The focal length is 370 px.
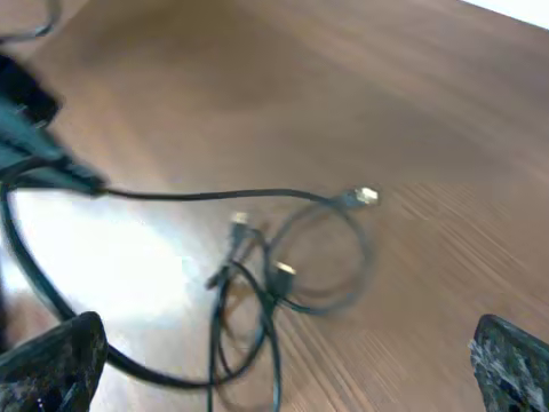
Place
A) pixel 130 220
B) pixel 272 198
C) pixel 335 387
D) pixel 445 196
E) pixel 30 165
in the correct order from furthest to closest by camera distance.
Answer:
1. pixel 130 220
2. pixel 272 198
3. pixel 445 196
4. pixel 335 387
5. pixel 30 165

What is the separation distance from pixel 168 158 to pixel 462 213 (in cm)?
39.3

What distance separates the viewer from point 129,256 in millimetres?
493

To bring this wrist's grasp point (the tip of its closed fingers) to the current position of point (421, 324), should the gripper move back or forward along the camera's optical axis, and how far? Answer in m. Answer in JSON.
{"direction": "forward", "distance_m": 0.219}

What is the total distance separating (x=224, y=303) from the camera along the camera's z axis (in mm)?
404

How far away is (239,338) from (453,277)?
214 millimetres

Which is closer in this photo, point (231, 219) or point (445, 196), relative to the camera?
point (445, 196)

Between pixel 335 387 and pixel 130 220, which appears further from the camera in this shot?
pixel 130 220

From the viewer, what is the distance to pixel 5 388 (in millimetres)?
65

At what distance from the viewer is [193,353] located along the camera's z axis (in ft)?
1.296

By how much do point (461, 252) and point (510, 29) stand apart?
0.260 metres

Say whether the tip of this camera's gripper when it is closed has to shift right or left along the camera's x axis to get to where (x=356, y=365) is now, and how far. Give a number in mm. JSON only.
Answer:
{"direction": "right", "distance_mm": 68}

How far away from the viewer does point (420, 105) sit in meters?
0.401

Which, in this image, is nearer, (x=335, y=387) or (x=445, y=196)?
(x=335, y=387)

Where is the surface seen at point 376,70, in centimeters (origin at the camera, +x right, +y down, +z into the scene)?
(12.5, -16.5, 44.7)

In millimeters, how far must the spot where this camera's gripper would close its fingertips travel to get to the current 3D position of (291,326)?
280

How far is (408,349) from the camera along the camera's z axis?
12.21 inches

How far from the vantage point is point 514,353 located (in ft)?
0.253

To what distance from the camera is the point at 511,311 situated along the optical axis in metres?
0.289

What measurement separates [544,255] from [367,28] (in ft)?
1.144

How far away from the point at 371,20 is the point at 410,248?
32.1cm

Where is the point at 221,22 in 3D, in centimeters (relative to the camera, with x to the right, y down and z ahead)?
(-9.0, -31.3, 63.3)

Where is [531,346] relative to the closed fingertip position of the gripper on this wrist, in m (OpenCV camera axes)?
(0.049, -0.006, -0.022)

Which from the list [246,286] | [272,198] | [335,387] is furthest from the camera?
[272,198]

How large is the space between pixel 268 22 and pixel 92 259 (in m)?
0.438

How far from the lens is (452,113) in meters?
0.381

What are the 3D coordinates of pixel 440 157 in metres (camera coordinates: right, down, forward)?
(0.168, -0.049, 0.367)
